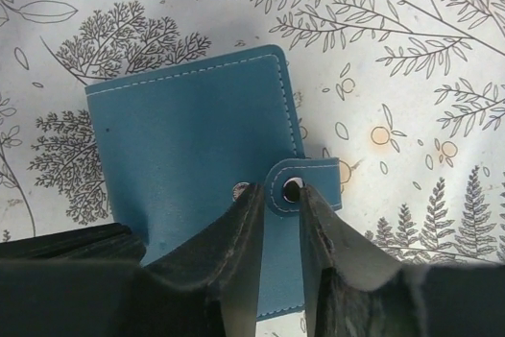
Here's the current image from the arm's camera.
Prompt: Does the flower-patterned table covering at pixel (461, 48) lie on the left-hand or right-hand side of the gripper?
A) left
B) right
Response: B

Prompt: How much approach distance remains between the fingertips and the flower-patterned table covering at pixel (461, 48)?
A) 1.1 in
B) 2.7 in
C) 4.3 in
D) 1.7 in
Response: B

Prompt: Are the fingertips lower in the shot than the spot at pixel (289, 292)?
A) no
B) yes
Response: A

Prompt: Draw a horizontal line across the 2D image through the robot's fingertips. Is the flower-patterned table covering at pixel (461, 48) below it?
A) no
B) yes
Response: A

